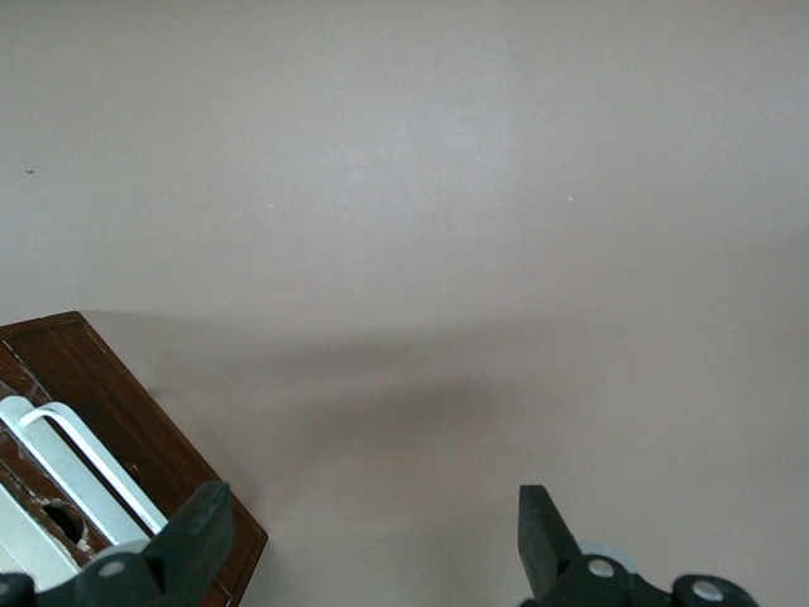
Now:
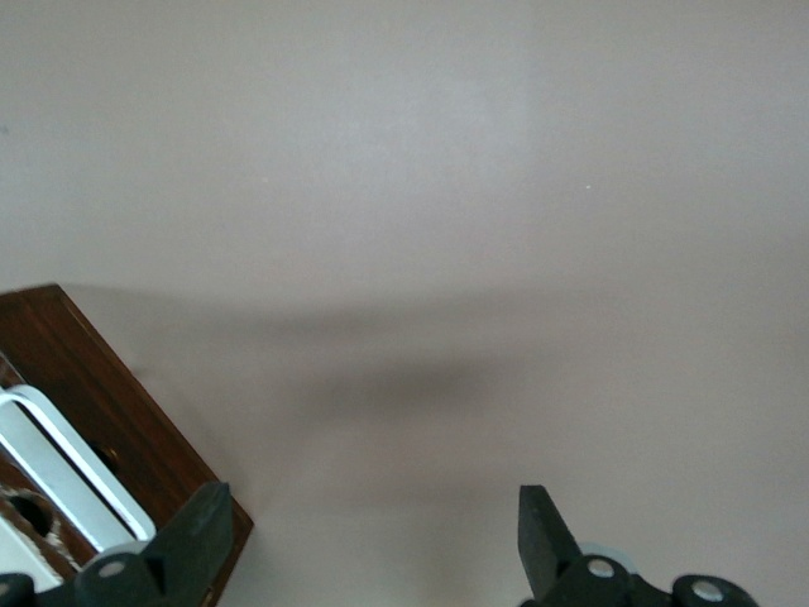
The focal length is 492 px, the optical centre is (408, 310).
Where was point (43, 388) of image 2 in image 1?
[71, 405]
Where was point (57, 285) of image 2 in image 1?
[78, 312]
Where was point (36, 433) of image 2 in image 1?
[65, 446]
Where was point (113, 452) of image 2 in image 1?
[134, 466]
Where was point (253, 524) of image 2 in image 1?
[267, 536]
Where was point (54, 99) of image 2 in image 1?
[76, 142]
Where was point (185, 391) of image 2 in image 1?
[199, 409]
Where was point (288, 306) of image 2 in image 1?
[295, 323]
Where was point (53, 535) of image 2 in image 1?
[84, 541]
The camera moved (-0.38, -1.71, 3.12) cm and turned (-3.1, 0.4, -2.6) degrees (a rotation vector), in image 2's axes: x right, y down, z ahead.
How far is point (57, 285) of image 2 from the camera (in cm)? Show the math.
Match in image 1: (78, 312)
Lens distortion: small
Corrected for the turn = (78, 312) rotated by (3.1, -0.4, 2.6) degrees = (73, 270)
Disparity in x = 73 - 57 = 16 px
Pixels from centre = 73 - 408 = -335 px
Depth = (focal length × move right - pixels from centre × move ahead) / disparity = (492 × (-0.38) - (-335) × 3.12) / 16 = (-186.96 - (-1045.2)) / 16 = 858.24 / 16 = 53.6 cm
